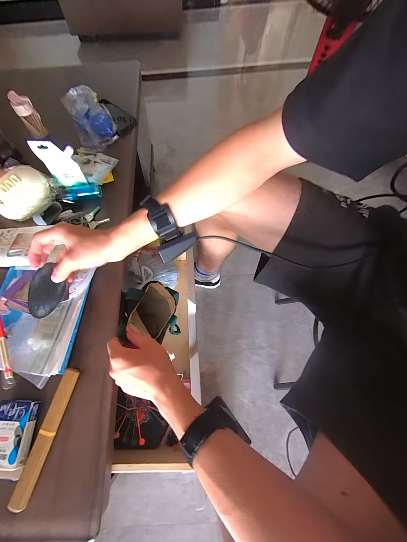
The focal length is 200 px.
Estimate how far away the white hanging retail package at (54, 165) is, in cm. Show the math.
Opposite edges: (27, 140), (87, 183)
Physical size ≈ 16.7 cm
Size in the image = √((87 − 27)² + (183 − 140)²) = 74 px
Distance from the camera = focal length × physical size ÷ size in the image = 200 × 16.7 ÷ 74 = 45.1 cm
